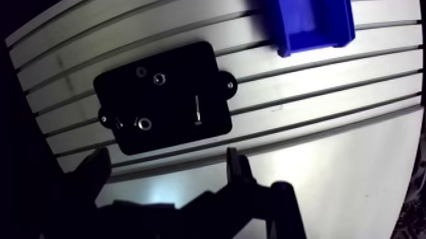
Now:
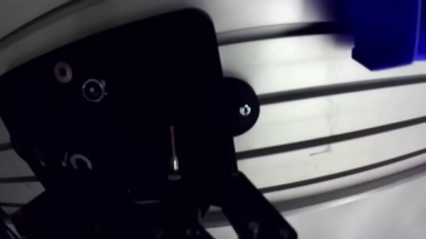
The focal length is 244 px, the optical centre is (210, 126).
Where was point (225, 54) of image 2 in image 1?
[219, 60]
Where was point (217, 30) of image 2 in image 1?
[214, 50]
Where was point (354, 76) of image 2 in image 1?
[284, 64]
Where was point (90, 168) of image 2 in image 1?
[150, 126]
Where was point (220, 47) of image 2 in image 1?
[216, 57]
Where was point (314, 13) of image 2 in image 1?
[258, 36]
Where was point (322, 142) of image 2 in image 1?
[276, 103]
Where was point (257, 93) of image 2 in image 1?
[236, 78]
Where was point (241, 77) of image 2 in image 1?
[227, 70]
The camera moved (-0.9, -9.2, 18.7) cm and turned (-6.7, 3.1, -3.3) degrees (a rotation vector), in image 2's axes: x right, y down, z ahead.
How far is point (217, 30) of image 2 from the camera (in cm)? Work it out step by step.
Match in image 1: (214, 50)
Lens distortion: too large to triangulate
Depth by eye: about 15.1 cm
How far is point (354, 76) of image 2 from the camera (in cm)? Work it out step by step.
Match in image 1: (284, 64)
Lens distortion: too large to triangulate
Depth by eye: about 16.6 cm
